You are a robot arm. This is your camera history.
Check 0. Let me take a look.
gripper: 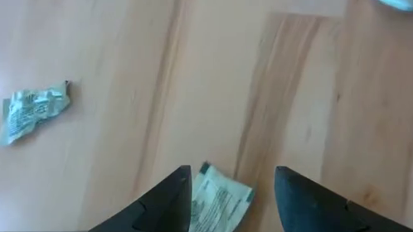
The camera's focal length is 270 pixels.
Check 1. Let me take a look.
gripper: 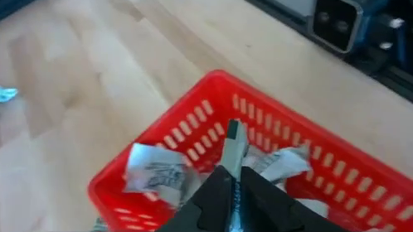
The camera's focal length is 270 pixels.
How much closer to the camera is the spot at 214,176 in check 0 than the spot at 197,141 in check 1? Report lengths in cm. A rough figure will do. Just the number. 5
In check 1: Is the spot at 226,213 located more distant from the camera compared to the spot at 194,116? No.
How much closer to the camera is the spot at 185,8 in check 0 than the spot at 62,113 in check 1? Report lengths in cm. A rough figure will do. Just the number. 11
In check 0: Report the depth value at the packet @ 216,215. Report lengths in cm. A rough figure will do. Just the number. 14
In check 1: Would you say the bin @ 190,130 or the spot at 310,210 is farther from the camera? bin @ 190,130
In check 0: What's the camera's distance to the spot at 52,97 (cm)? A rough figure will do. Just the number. 17
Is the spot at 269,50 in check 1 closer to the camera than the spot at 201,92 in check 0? No.
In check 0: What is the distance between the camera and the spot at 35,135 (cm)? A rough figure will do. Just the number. 17
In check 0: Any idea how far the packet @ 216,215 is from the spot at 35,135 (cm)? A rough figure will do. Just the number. 13
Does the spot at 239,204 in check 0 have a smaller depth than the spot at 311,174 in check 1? Yes.
